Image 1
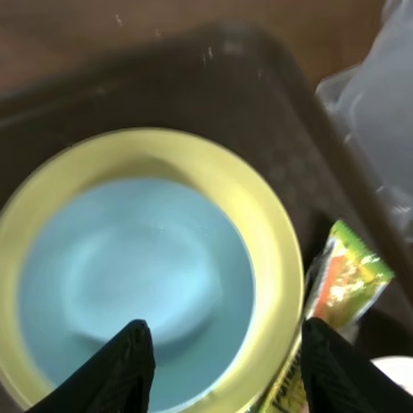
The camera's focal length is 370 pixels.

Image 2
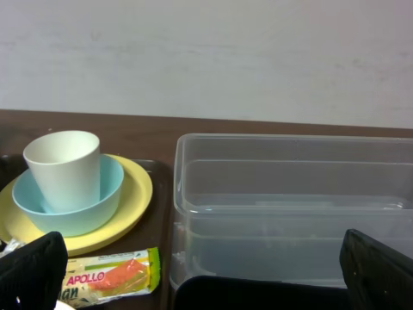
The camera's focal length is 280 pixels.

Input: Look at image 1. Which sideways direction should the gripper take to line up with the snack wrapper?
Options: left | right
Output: right
